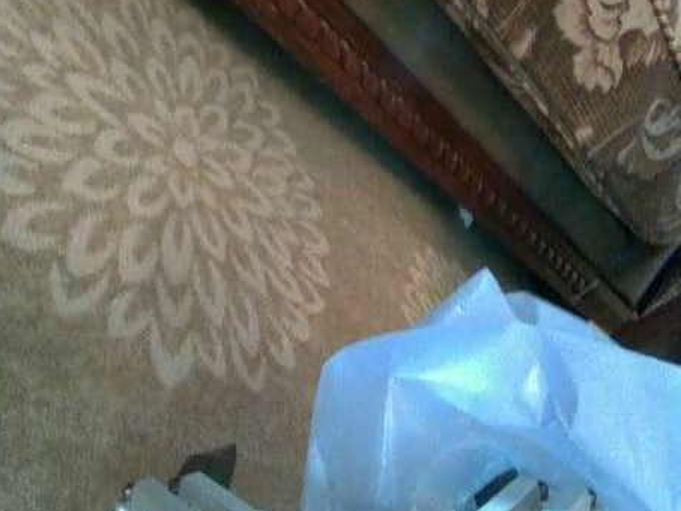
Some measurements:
Give me the range from the camera to pixel (486, 251).
The range from the camera to pixel (486, 251) is 115.1cm.

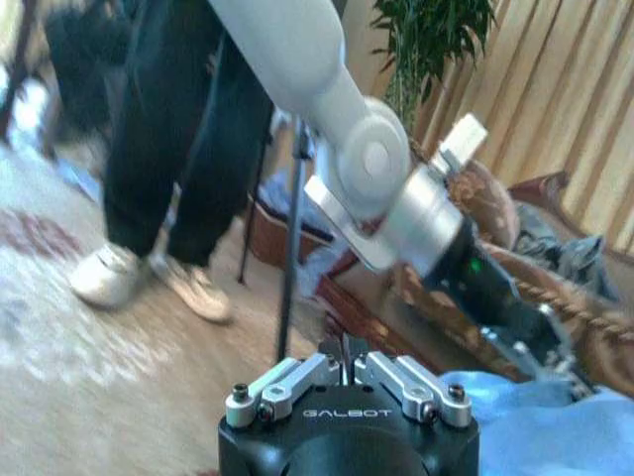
Give me the range from the camera to pixel (399, 105).
The range from the camera to pixel (399, 105) is 218.7cm.

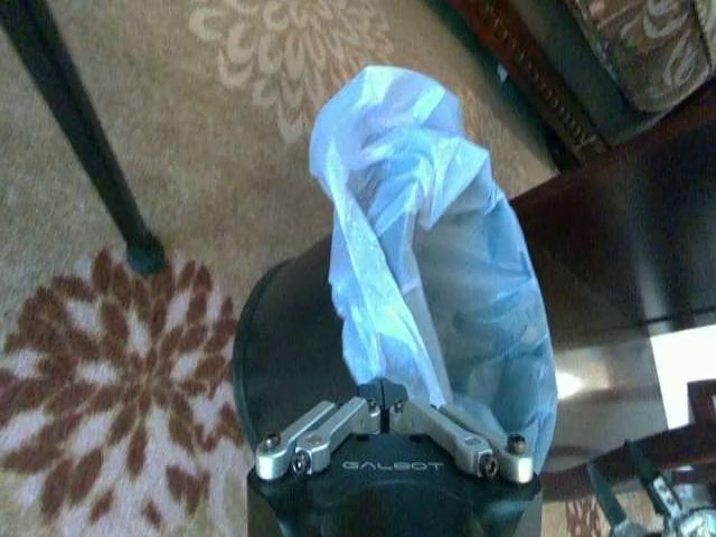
Give me the range from the camera to the trash bin at (285, 348).
The range from the camera to the trash bin at (285, 348) is 37.0cm.

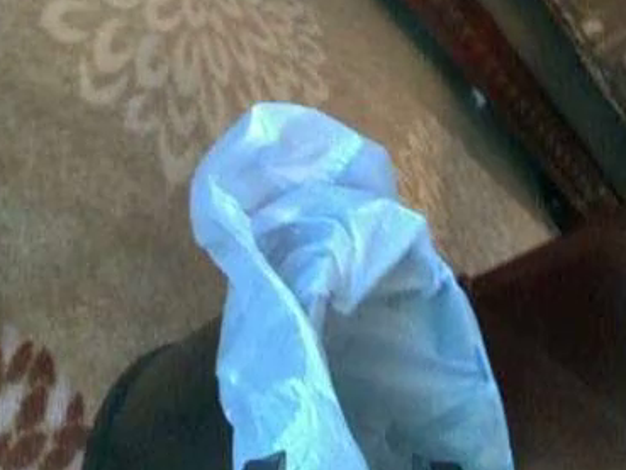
Give me the range from the camera to the light bin at (139, 462).
The range from the camera to the light bin at (139, 462) is 41.4cm.

